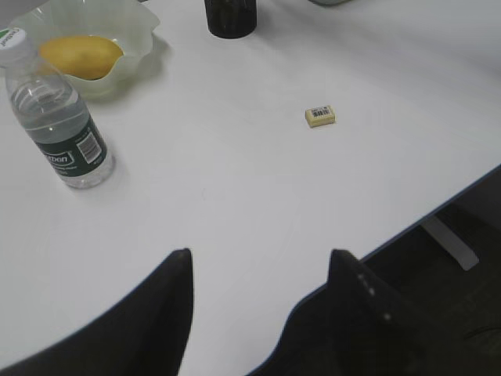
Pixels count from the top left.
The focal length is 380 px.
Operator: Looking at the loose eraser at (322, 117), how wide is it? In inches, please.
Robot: 0.9 inches
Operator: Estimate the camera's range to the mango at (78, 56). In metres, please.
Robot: 0.503 metres
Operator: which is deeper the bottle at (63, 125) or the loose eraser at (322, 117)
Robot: the loose eraser
